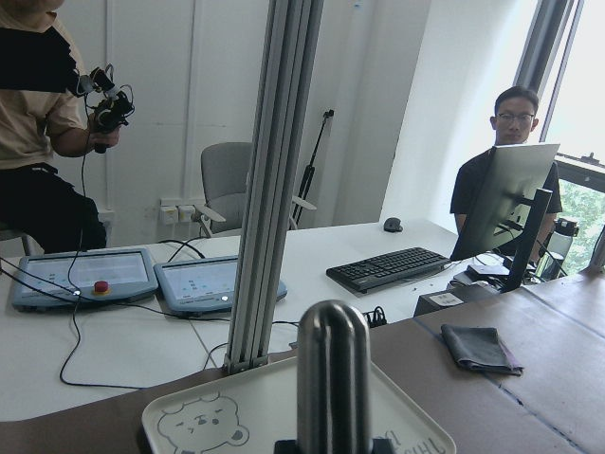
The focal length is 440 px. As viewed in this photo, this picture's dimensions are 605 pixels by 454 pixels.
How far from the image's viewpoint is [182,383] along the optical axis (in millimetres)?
661

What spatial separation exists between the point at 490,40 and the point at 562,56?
2.385ft

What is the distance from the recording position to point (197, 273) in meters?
1.144

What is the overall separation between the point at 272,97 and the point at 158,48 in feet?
6.640

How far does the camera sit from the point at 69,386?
2.511ft

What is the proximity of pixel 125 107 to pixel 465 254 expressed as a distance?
38.37 inches

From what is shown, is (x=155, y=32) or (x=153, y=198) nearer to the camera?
(x=155, y=32)

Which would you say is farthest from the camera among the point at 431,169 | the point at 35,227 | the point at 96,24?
the point at 431,169

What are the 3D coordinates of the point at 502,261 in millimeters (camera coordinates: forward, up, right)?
(1586, -123, 718)

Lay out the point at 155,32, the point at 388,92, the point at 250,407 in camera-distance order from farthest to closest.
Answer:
1. the point at 388,92
2. the point at 155,32
3. the point at 250,407

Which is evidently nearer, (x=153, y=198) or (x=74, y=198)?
(x=74, y=198)

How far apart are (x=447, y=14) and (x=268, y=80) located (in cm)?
213.2

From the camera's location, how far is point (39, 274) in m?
1.028

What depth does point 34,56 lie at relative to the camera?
938 mm

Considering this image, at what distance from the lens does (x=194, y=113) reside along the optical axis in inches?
99.30

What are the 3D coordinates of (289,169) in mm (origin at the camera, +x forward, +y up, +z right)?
(607, 80, -18)

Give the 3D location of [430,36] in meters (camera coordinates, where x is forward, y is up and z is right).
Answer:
(2.293, 0.990, 0.662)

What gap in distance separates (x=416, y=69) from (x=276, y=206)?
6.556 ft

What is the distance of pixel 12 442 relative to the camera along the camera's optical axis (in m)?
0.527

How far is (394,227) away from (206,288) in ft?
2.947

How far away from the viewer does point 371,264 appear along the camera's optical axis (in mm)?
1354

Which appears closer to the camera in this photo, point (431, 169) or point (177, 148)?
point (177, 148)

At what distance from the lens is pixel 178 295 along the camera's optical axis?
3.404ft
